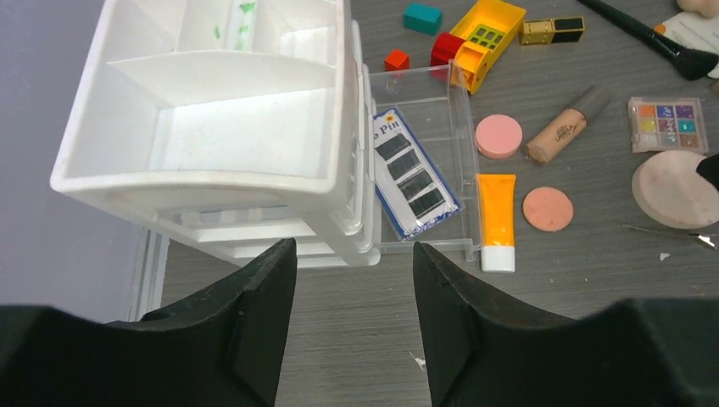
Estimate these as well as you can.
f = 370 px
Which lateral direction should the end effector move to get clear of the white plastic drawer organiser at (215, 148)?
right
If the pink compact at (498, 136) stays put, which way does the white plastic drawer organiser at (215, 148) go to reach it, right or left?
right
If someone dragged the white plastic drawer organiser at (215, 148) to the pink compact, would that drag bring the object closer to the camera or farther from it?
farther
